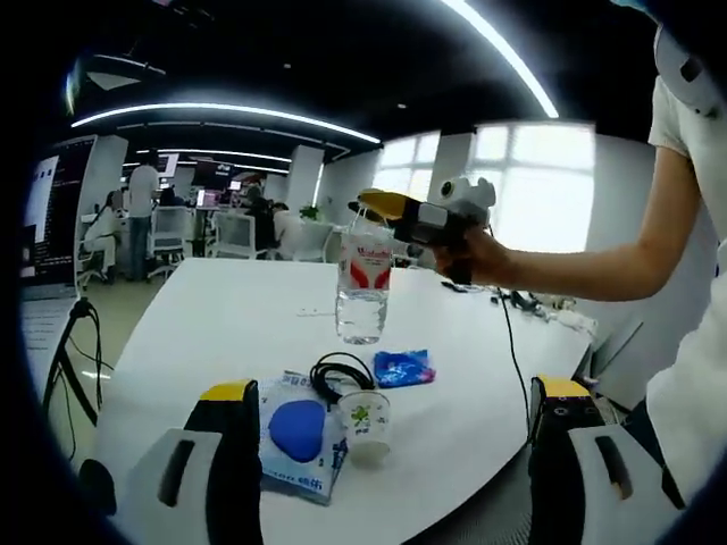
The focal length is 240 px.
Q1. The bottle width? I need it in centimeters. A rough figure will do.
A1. Roughly 5 cm.

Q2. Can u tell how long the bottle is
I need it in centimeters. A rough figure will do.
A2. I'd guess 13 cm.

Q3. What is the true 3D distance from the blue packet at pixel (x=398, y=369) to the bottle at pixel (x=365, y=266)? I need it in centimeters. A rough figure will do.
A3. I'd say 28 cm.

